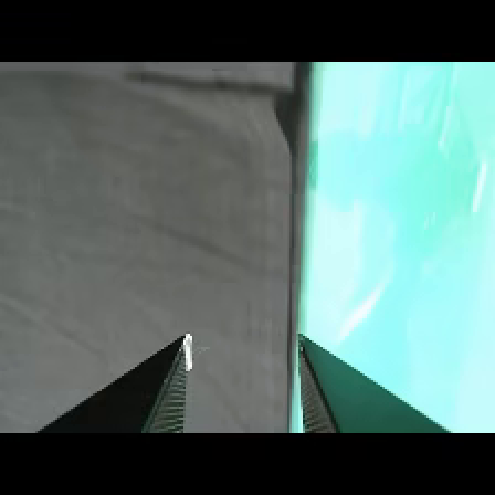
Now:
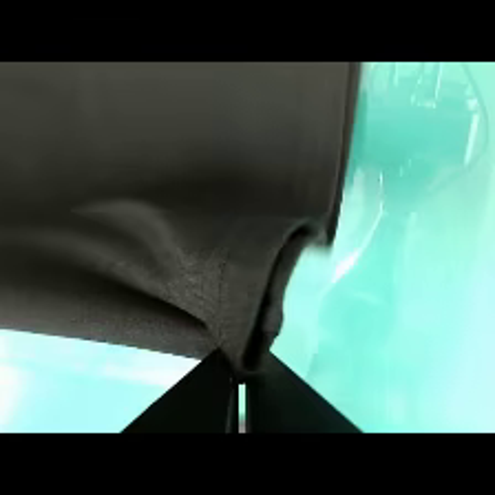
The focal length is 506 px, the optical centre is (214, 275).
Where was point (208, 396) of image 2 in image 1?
on the gripper
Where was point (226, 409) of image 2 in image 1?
on the gripper
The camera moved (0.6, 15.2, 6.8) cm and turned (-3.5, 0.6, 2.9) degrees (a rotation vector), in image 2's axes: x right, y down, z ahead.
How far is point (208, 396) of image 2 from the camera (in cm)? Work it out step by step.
Same point in image 1: it moves with the camera, so can't triangulate
Estimated depth ≈ 12.2 cm
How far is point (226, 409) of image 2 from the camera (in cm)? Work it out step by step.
Same point in image 1: it moves with the camera, so can't triangulate
Estimated depth ≈ 11.3 cm
